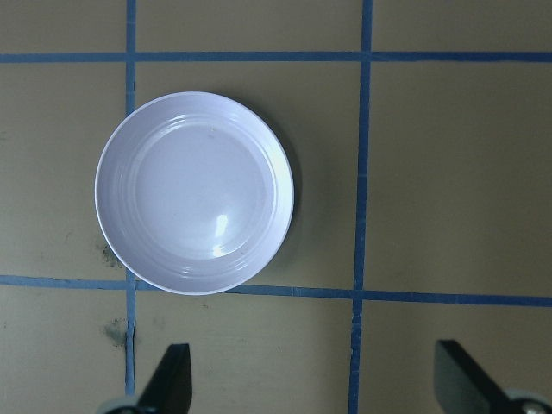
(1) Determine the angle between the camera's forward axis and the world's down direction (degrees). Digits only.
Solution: 6
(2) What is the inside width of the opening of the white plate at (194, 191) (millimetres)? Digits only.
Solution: 191
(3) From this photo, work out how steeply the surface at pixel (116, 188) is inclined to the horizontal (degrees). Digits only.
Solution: 35
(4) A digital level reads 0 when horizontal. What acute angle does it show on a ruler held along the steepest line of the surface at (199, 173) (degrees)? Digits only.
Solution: 1
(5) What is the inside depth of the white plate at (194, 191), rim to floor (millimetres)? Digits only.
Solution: 22
